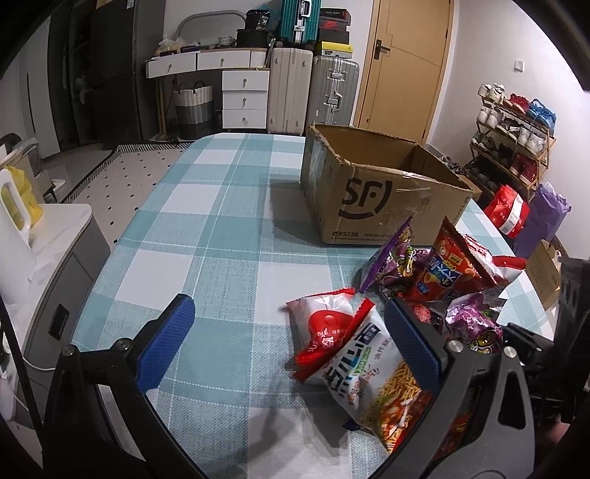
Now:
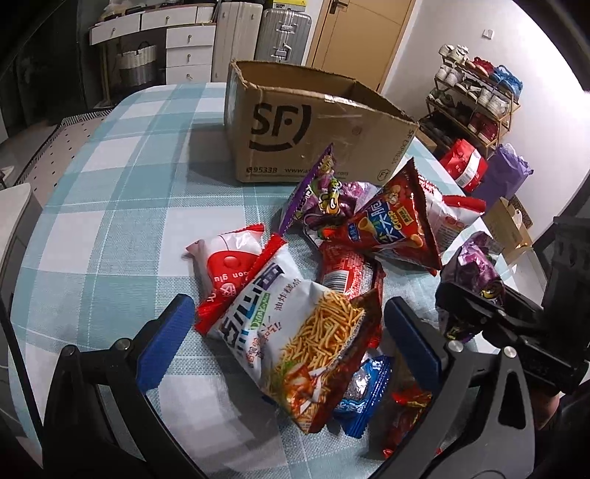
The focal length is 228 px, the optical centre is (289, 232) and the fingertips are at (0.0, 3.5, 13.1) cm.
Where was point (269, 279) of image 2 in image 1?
[369, 336]
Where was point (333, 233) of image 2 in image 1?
[405, 292]
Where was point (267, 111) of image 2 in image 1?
[357, 185]
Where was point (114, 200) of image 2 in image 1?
[201, 247]
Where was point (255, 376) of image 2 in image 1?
[352, 411]
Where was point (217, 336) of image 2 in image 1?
[319, 382]
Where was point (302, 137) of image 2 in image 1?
[382, 207]
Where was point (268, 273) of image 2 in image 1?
[367, 331]
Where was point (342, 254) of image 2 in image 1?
[413, 310]
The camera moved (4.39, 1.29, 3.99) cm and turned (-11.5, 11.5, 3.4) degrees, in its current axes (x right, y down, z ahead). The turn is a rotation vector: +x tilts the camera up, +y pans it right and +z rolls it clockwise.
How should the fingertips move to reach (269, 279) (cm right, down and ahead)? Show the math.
Match in image 1: (369, 336)
Lens distortion: too large to triangulate
Estimated depth ~ 13.3 cm
Right of the camera ~ -1.2 cm
Down from the camera ~ 2.9 cm
Offset = (right, down, depth) - fingertips = (-1.2, 2.9, 13.3) - (0.0, 3.5, 13.1) = (-1.2, -0.6, 0.2) cm
Would the fingertips close on that exact spot? yes
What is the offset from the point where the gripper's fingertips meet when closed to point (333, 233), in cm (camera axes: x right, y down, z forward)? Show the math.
Match in image 1: (405, 292)
Lens distortion: too large to triangulate
Estimated depth ~ 21.7 cm
Right of the camera = (x - centre x) * depth / focal length = (333 - 289) * 21.7 / 228 = 4.2 cm
Down from the camera = (y - centre y) * depth / focal length = (233 - 232) * 21.7 / 228 = 0.1 cm
Offset = (right, down, depth) - fingertips = (4.2, 0.1, 21.7) - (0.0, 3.5, 13.1) = (4.2, -3.4, 8.6) cm
Would the fingertips close on that exact spot? no
